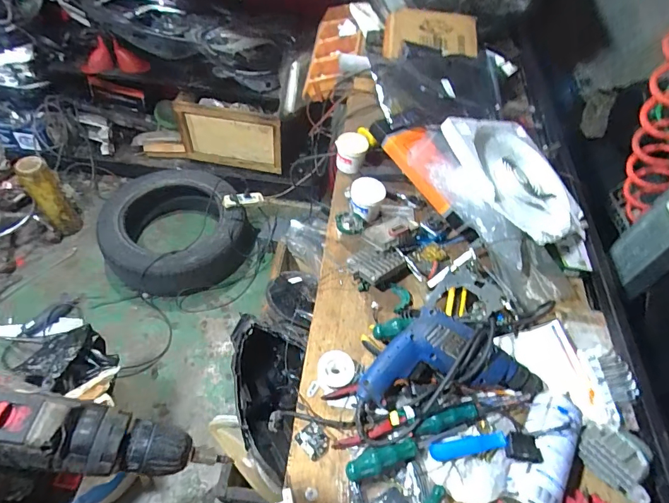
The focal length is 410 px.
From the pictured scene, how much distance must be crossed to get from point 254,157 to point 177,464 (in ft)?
5.286

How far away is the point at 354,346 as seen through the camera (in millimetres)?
657

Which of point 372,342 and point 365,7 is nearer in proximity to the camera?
point 372,342

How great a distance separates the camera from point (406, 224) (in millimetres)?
748

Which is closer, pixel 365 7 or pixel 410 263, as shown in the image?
pixel 410 263

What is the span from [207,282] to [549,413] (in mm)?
1289

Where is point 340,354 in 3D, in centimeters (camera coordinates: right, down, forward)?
(0.9, 15.8, 62.3)

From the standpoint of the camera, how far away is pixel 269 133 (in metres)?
1.646

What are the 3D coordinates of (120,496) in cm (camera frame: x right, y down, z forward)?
(-60.6, 69.2, 115.3)

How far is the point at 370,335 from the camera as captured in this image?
667 mm

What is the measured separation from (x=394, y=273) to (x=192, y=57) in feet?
4.256

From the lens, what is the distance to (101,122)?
1.724 meters

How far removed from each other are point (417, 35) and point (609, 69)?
1.300 metres

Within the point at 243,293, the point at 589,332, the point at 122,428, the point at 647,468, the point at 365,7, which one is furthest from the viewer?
the point at 243,293

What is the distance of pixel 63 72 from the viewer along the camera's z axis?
154.8 centimetres

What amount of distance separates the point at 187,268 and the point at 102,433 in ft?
4.065

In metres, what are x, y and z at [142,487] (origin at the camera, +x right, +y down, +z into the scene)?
(-0.553, 0.678, 1.172)

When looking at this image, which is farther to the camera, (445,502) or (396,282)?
(396,282)

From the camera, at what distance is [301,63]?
57.07 inches

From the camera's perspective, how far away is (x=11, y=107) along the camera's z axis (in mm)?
1584

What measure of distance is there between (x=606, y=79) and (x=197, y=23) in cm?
180.9

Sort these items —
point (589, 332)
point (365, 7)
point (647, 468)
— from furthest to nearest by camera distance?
point (365, 7) > point (589, 332) > point (647, 468)

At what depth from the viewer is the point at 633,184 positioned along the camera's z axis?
2.561 feet
